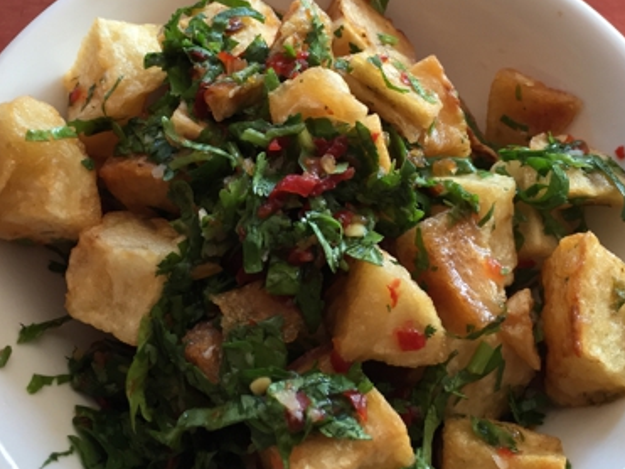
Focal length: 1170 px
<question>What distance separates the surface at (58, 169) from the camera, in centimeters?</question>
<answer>The surface at (58, 169) has a depth from the camera of 26.3 cm.</answer>
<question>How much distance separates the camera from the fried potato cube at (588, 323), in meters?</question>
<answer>The distance between the lens and the fried potato cube at (588, 323) is 0.250 m.</answer>
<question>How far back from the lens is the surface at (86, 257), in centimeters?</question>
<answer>The surface at (86, 257) lies at roughly 25.8 cm from the camera.</answer>
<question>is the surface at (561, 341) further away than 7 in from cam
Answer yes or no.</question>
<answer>Yes</answer>
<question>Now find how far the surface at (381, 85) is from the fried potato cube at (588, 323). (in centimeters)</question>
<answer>In the real scene, the fried potato cube at (588, 323) and the surface at (381, 85) are separated by 7.0 cm, point to point.</answer>
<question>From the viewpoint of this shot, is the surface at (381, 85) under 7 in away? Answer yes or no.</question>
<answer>No</answer>
